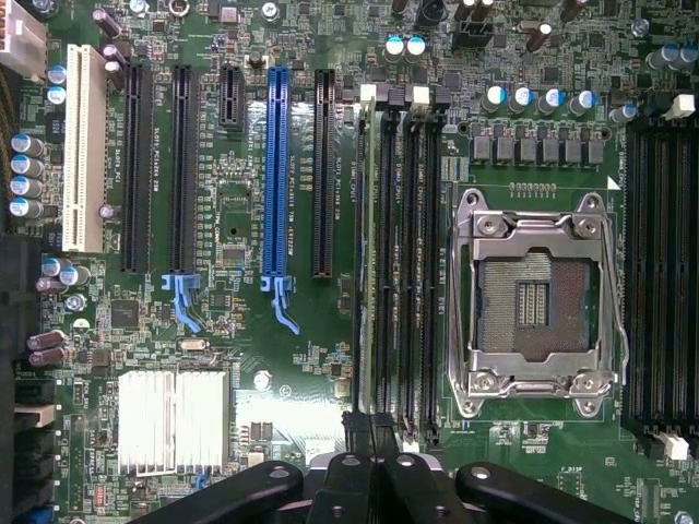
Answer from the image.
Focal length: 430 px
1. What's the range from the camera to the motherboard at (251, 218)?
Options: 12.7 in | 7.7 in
7.7 in
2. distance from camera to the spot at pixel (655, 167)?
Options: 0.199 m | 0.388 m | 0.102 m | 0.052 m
0.199 m
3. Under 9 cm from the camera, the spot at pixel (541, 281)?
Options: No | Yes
No
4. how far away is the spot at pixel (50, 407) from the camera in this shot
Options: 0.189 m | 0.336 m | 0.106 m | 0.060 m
0.189 m
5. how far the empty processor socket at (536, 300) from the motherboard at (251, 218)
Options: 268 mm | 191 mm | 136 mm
136 mm
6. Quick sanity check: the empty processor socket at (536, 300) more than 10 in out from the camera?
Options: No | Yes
No
